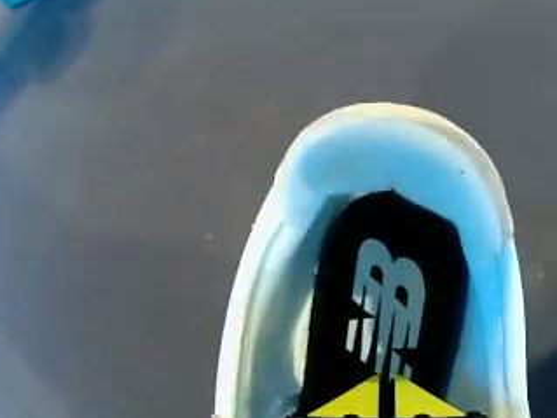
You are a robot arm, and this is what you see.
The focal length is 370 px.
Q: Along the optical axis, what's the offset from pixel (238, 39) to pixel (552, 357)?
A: -86 millimetres
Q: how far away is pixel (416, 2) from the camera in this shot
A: 199 millimetres
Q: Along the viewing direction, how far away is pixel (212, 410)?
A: 177 millimetres
